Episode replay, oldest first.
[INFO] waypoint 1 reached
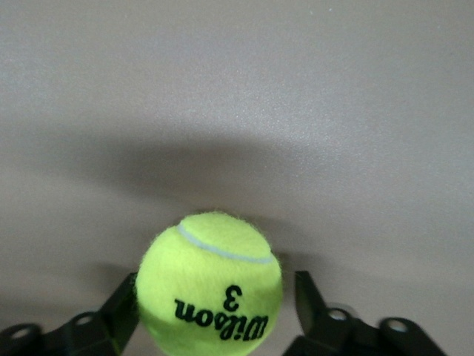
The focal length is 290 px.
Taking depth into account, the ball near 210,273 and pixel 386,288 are 119 mm apart.
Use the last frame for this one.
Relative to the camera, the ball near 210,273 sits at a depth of 110 mm.
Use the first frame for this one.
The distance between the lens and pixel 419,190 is 165 mm.
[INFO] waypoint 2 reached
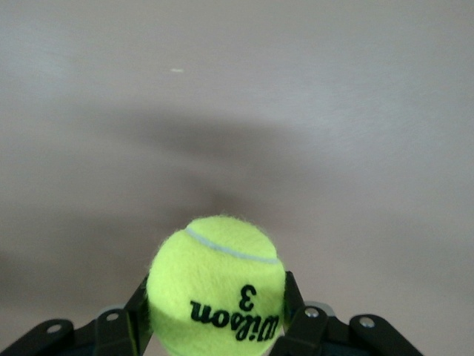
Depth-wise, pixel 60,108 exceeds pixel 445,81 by 42 mm.
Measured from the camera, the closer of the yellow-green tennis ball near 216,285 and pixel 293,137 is the yellow-green tennis ball near 216,285.
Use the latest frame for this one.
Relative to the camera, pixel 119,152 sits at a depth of 316 mm.
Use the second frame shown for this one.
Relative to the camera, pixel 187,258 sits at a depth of 124 mm.
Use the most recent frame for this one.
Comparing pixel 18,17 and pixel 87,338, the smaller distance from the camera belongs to pixel 87,338.
